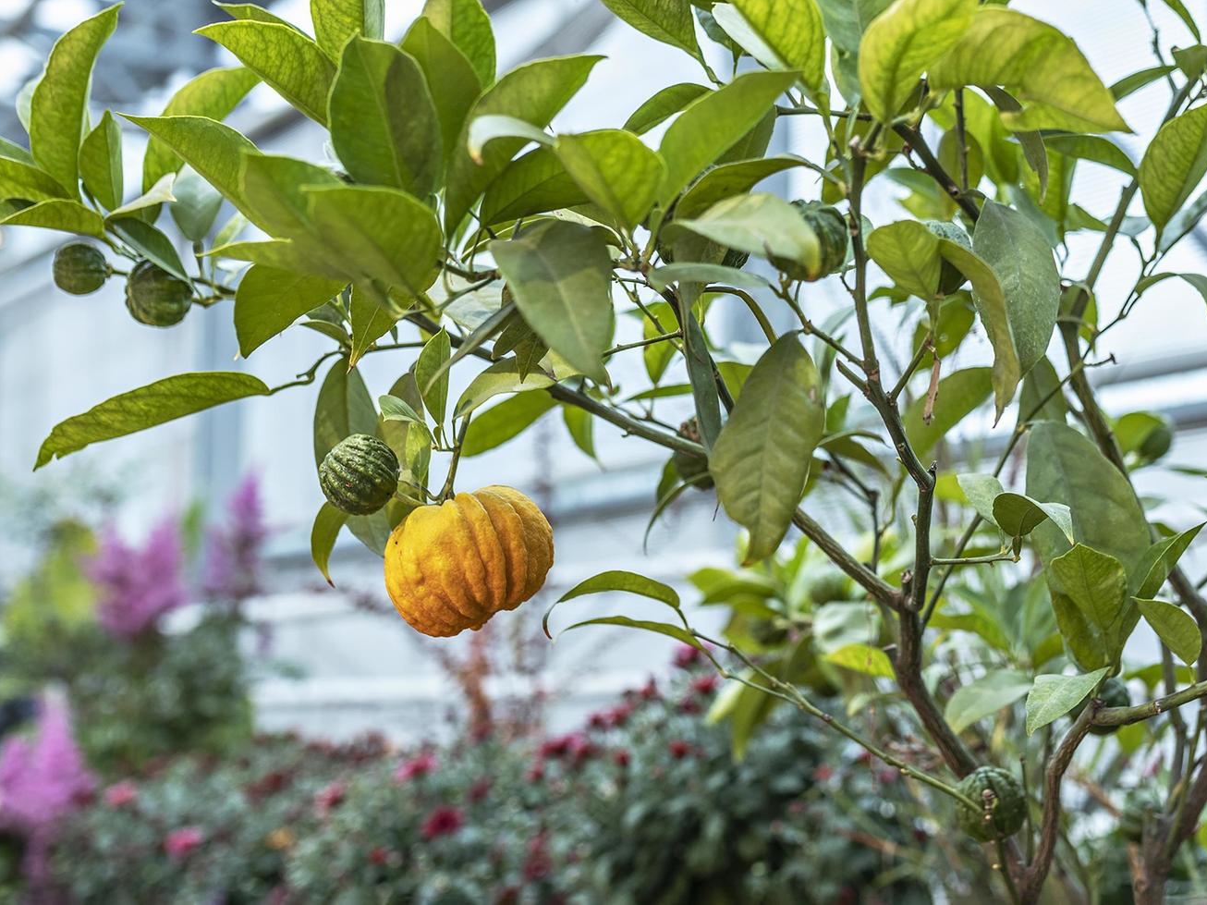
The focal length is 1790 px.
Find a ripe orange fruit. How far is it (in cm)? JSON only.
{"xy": [467, 560], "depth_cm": 69.4}
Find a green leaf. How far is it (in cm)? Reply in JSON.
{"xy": [147, 409], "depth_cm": 72.8}
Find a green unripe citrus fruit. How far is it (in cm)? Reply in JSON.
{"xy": [826, 241], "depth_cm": 65.3}
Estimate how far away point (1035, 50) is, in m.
0.63
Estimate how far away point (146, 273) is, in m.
0.77
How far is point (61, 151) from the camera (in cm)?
73.7
